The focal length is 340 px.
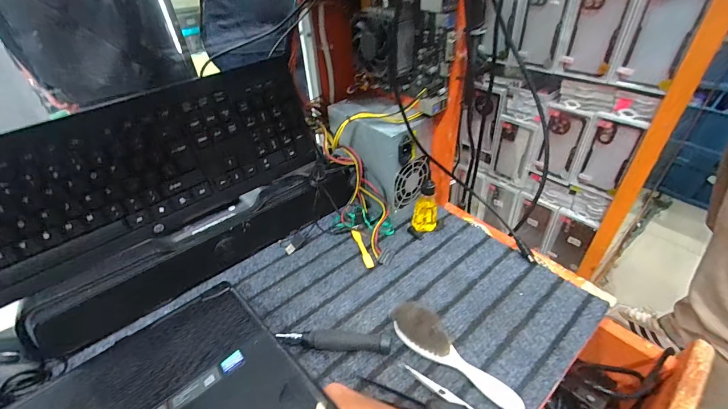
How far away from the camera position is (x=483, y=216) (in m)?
1.133

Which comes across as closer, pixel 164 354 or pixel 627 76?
pixel 164 354

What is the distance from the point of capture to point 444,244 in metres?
0.487

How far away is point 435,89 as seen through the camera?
441mm

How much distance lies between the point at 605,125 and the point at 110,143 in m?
0.883

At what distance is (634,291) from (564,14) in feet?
4.145

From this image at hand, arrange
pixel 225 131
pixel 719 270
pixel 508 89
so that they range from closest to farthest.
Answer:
pixel 225 131 < pixel 719 270 < pixel 508 89

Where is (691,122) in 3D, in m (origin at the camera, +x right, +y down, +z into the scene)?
(1.320, -0.332, 1.367)

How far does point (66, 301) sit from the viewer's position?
1.161ft

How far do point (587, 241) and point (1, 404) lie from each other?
110.6 cm

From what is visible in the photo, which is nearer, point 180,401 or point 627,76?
point 180,401

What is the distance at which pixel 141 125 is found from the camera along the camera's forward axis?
1.194 feet

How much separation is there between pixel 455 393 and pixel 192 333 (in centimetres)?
27.1

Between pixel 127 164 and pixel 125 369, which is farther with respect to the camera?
pixel 127 164

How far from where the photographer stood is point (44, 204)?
13.08 inches

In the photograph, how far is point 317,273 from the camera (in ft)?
1.510

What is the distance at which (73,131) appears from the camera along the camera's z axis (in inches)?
13.10

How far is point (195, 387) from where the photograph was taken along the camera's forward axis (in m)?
0.273

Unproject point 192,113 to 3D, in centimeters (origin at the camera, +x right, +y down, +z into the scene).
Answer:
(-19.7, -10.5, 38.9)

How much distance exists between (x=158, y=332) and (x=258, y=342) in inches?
6.04

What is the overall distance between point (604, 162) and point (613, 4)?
0.323 metres

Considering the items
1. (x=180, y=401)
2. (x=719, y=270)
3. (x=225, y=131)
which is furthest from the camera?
(x=719, y=270)

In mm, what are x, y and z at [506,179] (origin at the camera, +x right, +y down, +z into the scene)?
(424, -76, 1012)
